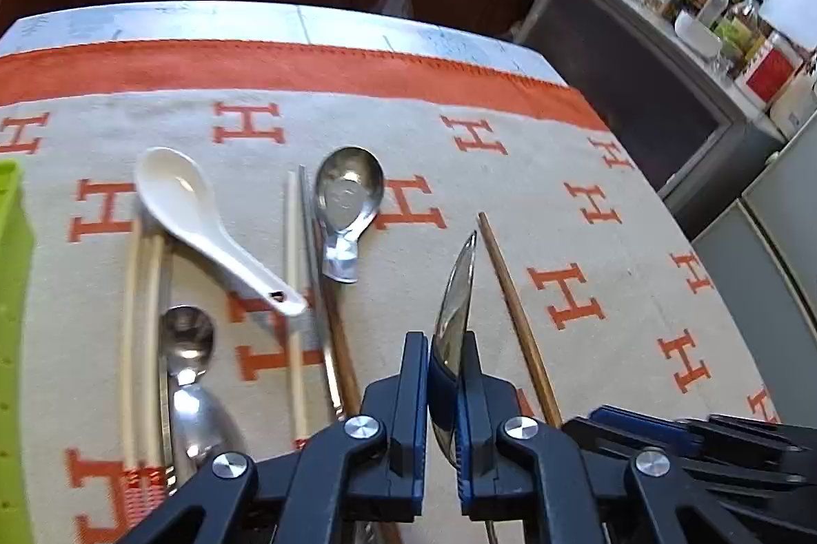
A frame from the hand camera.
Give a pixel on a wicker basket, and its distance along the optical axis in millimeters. not in this picture
Point to a white spoon. x=207, y=220
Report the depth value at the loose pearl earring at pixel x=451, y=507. loose pearl earring not found
what is distance of the cloth at pixel x=572, y=200 to the camera 333 mm
Where in the image do you see a smaller steel spoon, and how far from the camera (in millimeters)? x=189, y=379, 152 mm
For a 20 mm opening, is the big steel spoon at pixel x=348, y=200 narrow enough? (Y/N) N
